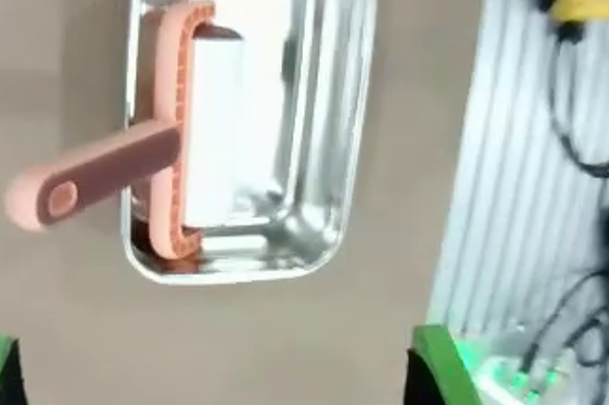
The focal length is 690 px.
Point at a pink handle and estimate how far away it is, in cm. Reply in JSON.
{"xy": [57, 190], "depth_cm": 24.5}
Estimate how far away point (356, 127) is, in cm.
36.2
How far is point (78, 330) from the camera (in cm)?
41.1
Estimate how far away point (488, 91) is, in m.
0.628
